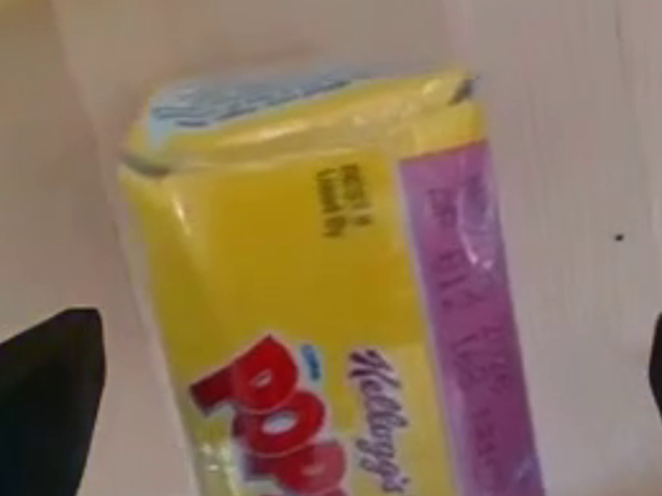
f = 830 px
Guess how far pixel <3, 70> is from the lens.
197 mm

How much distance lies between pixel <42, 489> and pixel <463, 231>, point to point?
53 mm

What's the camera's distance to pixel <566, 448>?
244 mm

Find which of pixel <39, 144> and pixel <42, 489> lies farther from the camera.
pixel <39, 144>

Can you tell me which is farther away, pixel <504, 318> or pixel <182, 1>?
pixel <182, 1>

